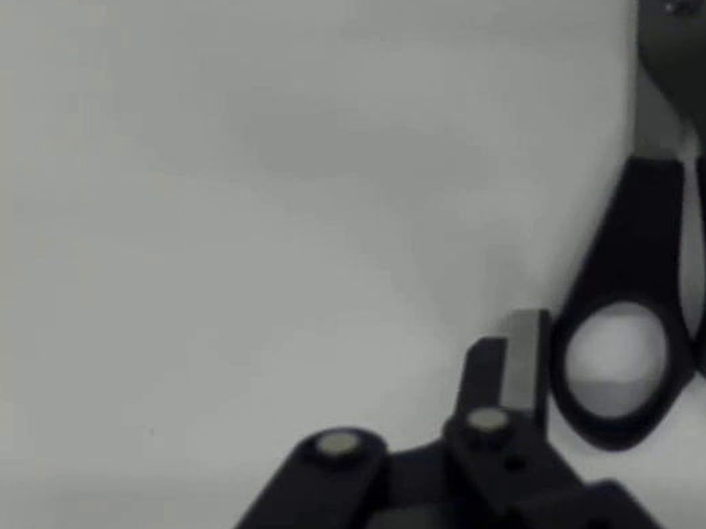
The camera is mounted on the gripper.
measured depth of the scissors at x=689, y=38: 13.1 centimeters.
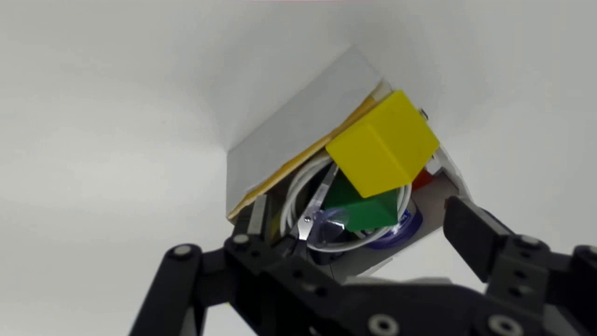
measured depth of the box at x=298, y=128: 28.0 centimeters.
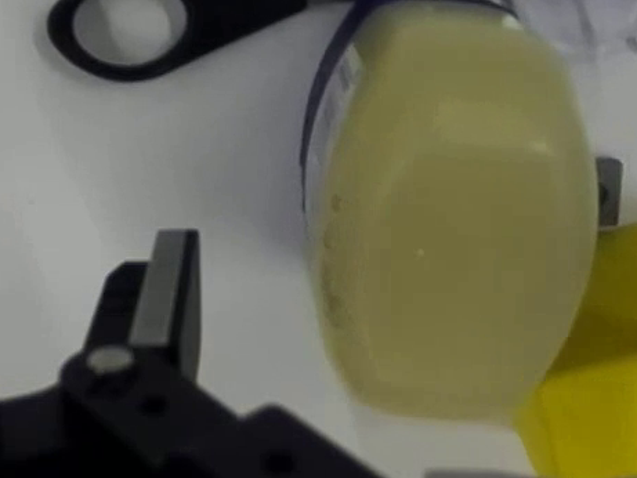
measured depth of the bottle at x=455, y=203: 14.5 centimeters.
